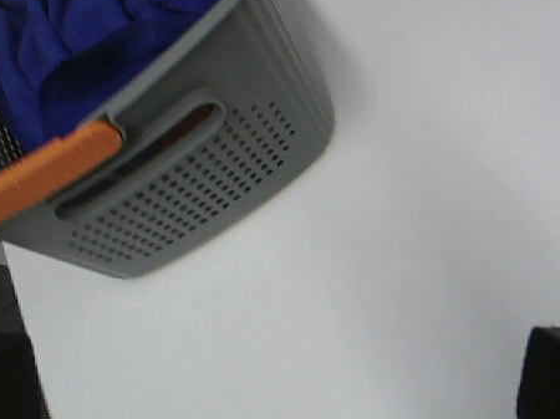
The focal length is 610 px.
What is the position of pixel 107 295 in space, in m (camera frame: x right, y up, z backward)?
(-0.143, -0.071, -0.511)

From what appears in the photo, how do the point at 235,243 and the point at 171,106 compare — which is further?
the point at 235,243

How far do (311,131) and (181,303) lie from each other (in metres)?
0.170

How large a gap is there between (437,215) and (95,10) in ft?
1.091

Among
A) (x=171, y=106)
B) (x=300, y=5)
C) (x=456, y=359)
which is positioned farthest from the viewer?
(x=300, y=5)

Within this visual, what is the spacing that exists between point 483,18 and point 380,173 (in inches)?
5.71

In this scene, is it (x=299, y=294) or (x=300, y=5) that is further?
(x=300, y=5)

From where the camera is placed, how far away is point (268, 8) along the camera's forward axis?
0.340 m

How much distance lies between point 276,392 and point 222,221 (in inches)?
5.22

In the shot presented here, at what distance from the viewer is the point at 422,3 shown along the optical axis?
1.634 feet

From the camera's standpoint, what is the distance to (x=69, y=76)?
0.457 meters

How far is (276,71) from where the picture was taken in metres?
0.372

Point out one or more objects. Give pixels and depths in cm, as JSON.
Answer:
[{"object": "royal-blue plush towel", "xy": [45, 30], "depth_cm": 51.2}, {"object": "grey perforated plastic basket", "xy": [193, 178], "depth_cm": 40.6}]

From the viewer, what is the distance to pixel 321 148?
47.3 cm

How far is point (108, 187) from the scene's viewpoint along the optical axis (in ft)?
1.247

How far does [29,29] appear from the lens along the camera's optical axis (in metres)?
0.534

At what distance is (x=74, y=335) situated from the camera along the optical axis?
0.511m

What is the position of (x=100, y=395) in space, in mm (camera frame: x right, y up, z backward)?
(-141, -146, -483)
